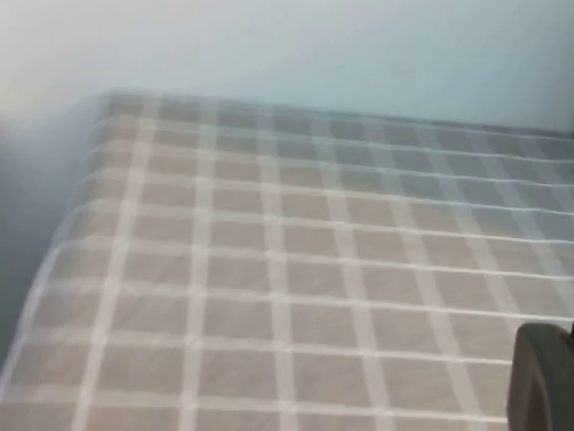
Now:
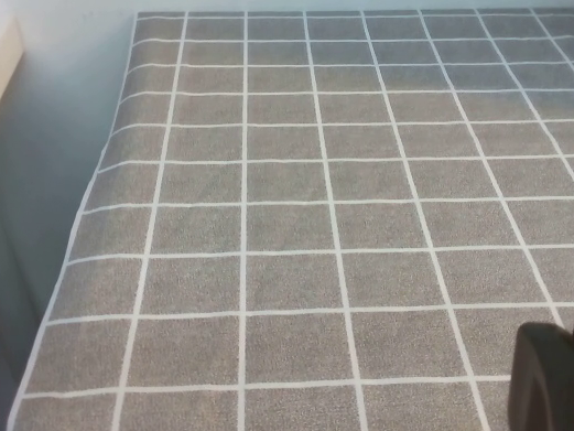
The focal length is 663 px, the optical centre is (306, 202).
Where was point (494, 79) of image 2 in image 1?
[433, 190]
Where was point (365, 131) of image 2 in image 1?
[311, 228]
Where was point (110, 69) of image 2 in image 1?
[80, 135]
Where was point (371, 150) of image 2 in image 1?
[315, 247]
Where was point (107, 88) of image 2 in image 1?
[74, 152]
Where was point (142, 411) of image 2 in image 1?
out of view
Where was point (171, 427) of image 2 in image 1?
out of view
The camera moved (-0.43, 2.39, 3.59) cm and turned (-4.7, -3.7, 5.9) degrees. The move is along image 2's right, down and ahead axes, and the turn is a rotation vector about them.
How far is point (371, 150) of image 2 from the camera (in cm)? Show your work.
Same point in image 1: (315, 247)
Lens distortion: small
Without the rotation = (315, 247) rotated by (4.7, 3.7, -5.9) degrees = (360, 189)
Parallax in y = 189 - 150 = 39 px
Pixels from centre = 189 - 202 = -13 px
Depth = (focal length * move down - pixels from centre * move ahead) / parallax = (663 * 2.39 - (-13) * 3.59) / 39 = (1584.57 - (-46.67)) / 39 = 1631.24 / 39 = 41.8 cm
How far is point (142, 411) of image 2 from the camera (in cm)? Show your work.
Same point in image 1: out of view, so can't triangulate
Depth by eye ~ 27.7 cm
